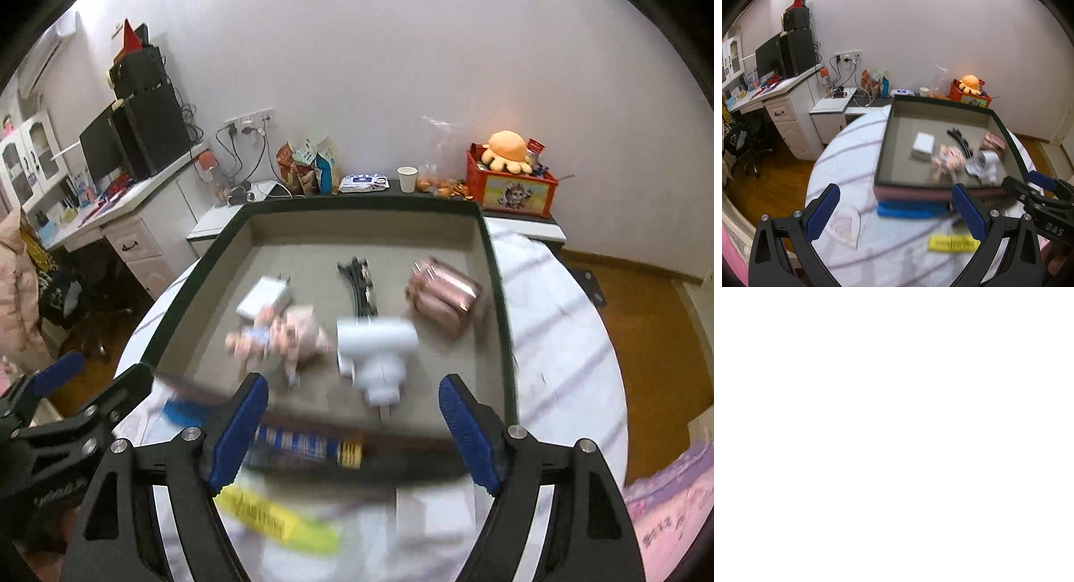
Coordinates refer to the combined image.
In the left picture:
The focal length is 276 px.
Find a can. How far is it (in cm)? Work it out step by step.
Position in the image: (444, 296)
Edge pixels: (426, 318), (457, 270)
Span in the image = √((457 − 426)² + (318 − 270)²) = 57 px
True span ≈ 4.6 cm
Distance = focal length × true span / span in the image = 276 × 4.6 / 57 = 22.3 cm
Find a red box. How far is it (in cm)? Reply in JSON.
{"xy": [514, 188], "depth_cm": 78.0}
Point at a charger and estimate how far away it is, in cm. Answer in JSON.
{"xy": [264, 296], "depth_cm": 25.3}
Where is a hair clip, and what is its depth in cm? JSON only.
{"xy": [359, 283], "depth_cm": 26.0}
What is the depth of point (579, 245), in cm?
109.9
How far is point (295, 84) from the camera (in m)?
0.80
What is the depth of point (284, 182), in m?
1.13
